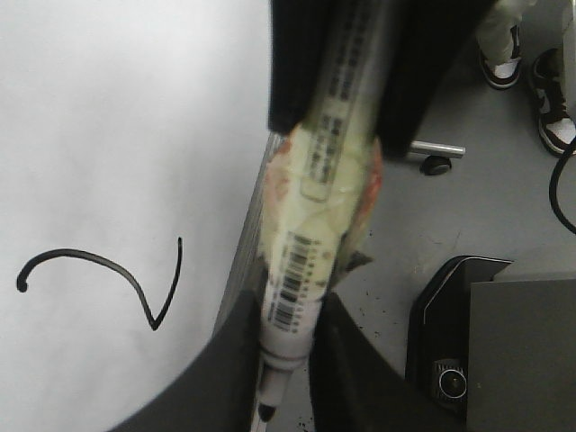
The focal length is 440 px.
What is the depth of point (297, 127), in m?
0.082
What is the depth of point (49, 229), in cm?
18.7
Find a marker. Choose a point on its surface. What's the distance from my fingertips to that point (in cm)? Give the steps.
Where the fingertips would meet: at (287, 324), depth: about 11.6 cm
Marker: at (322, 177), depth: about 8.3 cm
Ahead = object depth - fingertip depth = 8.3 - 11.6 = -3.3 cm
Right of the fingertips: about 0.7 cm
Down from the fingertips: about -3.7 cm
Total distance = sqrt(ahead^2 + right^2 + down^2) = sqrt((-3.3)^2 + 0.7^2 + (-3.7)^2) = 5.0 cm
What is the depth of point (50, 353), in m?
0.185
